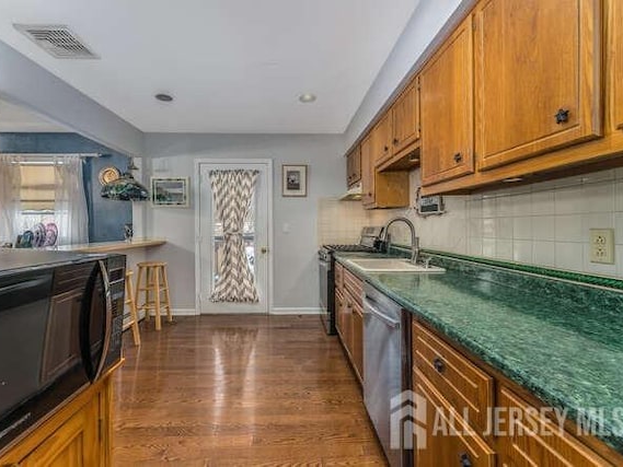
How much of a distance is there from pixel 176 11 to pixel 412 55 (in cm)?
138

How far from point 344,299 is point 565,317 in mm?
1966

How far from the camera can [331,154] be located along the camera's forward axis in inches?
179

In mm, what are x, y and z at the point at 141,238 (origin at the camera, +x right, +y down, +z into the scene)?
(-2141, 68, 4217)

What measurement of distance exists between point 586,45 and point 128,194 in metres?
3.84

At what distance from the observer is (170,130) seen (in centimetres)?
428

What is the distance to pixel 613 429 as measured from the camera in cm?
54

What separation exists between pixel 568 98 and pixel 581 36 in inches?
6.1

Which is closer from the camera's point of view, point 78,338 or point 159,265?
point 78,338

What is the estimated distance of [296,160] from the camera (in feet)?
14.8

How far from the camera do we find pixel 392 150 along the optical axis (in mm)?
2587

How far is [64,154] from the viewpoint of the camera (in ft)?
14.9

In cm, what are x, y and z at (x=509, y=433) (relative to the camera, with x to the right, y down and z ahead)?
(47, 48, 83)

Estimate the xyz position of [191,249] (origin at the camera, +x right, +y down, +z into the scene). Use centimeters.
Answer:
(-158, 21, 440)

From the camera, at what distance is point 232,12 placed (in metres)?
1.93

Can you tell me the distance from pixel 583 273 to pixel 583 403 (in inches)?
35.8

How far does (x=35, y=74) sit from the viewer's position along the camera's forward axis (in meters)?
2.48

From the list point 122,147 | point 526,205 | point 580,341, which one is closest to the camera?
point 580,341

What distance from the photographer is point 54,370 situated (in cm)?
87

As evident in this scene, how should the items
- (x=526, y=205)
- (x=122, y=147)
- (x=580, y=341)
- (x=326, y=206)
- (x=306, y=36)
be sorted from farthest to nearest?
1. (x=326, y=206)
2. (x=122, y=147)
3. (x=306, y=36)
4. (x=526, y=205)
5. (x=580, y=341)

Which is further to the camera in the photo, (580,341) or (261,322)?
(261,322)

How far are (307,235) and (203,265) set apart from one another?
1.42m

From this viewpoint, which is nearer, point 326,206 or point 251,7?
point 251,7
